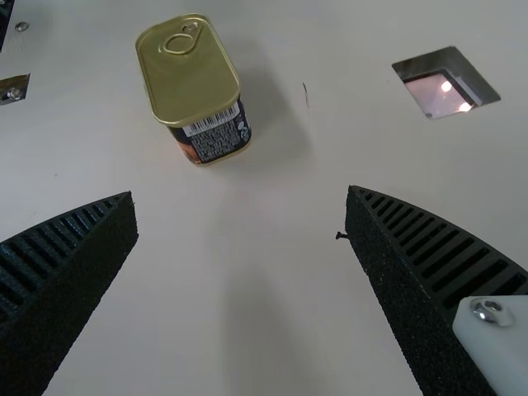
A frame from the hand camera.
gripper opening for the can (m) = 0.057
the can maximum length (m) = 0.109
